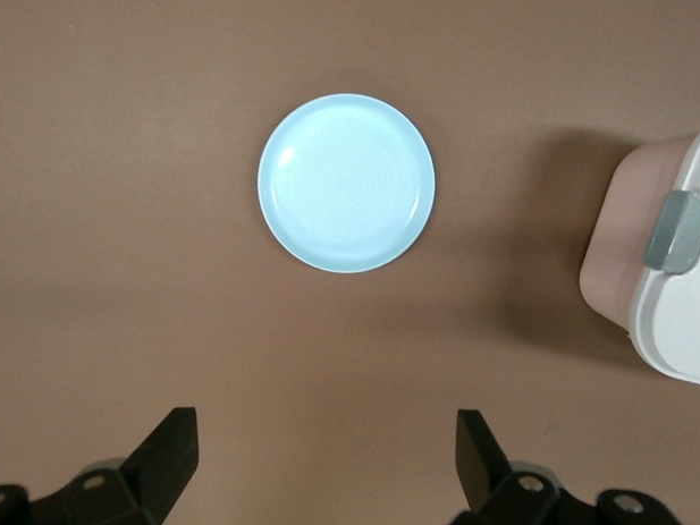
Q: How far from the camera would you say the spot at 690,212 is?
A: 13.4 inches
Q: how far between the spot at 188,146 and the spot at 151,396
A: 11.6 inches
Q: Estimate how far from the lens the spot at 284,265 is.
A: 19.5 inches
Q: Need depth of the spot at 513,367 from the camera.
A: 20.9 inches
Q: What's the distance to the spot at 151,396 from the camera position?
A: 20.5 inches
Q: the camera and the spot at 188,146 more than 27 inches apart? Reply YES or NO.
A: NO
